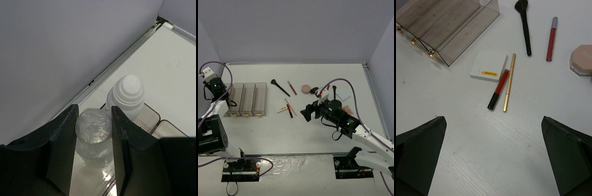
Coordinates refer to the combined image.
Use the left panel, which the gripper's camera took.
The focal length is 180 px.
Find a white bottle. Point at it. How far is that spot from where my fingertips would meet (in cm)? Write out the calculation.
Where the fingertips would meet: at (95, 109), depth: about 14.9 cm
White bottle: at (125, 95), depth: about 17.9 cm
Forward = object depth - fingertip depth = 17.9 - 14.9 = 3.0 cm
Right of the fingertips: about 2.9 cm
Down from the fingertips: about -1.0 cm
Distance = sqrt(forward^2 + right^2 + down^2) = sqrt(3.0^2 + 2.9^2 + (-1.0)^2) = 4.3 cm
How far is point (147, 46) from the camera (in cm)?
41.4
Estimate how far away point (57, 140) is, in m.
0.085
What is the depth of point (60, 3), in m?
0.193
